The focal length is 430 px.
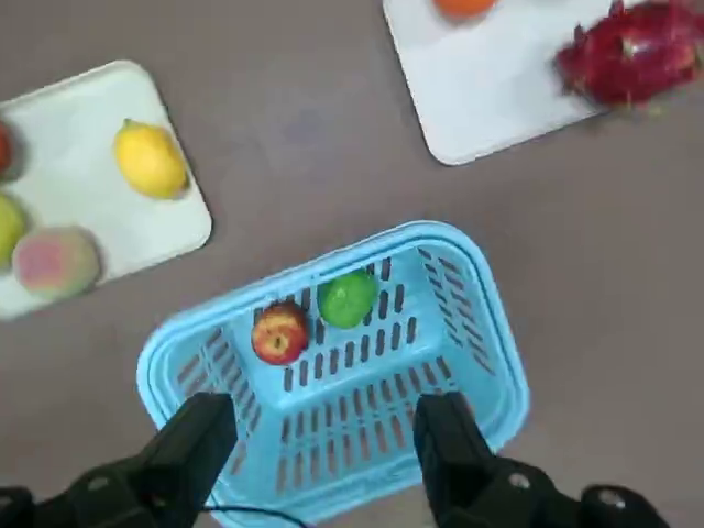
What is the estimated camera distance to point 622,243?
0.551 metres

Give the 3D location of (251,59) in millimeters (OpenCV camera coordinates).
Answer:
(-117, -235, 476)

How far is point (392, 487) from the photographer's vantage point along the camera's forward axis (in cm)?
40.0

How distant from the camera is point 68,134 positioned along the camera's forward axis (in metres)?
0.479

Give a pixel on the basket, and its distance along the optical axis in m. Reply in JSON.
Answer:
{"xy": [501, 331], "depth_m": 0.376}

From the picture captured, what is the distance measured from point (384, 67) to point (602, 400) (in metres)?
0.540

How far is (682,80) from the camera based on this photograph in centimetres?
43.7

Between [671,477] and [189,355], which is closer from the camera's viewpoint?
[189,355]

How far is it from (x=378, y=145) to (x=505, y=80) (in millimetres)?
166

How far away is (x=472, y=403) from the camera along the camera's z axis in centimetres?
44.5

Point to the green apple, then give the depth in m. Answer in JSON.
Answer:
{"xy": [347, 299], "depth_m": 0.472}

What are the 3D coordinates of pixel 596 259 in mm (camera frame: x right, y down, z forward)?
(316, -12, 553)

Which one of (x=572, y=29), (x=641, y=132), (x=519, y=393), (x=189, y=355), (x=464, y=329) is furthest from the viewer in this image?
(x=641, y=132)

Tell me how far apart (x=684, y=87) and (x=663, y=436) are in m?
0.484

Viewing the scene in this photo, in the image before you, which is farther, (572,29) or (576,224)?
(576,224)

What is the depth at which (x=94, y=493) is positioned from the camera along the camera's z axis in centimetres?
8.7

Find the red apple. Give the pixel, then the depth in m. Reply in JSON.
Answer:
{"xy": [279, 334], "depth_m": 0.487}

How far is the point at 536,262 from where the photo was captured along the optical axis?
21.63 inches

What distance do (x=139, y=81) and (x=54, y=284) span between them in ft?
0.788

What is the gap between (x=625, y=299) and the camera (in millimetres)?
569
